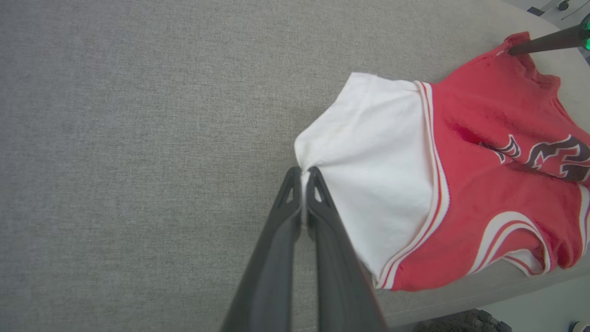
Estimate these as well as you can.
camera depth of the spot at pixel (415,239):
0.152 meters
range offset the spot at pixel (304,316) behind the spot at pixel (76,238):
0.027 meters
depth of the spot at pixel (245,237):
0.159 meters
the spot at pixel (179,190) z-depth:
0.155 meters
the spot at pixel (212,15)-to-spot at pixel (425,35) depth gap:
0.068 meters
